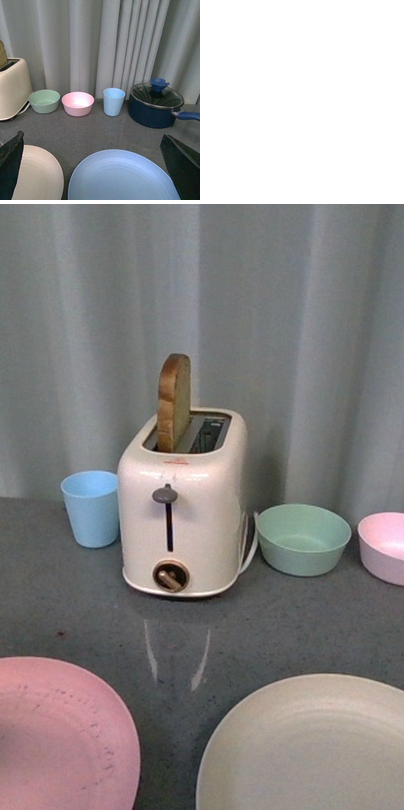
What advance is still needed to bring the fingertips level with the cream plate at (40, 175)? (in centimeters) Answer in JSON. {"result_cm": 16.4}
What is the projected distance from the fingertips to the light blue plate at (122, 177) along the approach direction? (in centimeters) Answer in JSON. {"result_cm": 16.6}
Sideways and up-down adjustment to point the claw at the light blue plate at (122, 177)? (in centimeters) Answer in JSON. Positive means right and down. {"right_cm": 9.7, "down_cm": 26.9}
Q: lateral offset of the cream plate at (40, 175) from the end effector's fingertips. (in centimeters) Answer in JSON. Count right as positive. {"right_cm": -9.2}
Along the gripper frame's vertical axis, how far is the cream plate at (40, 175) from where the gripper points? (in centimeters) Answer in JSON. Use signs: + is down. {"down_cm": 26.2}
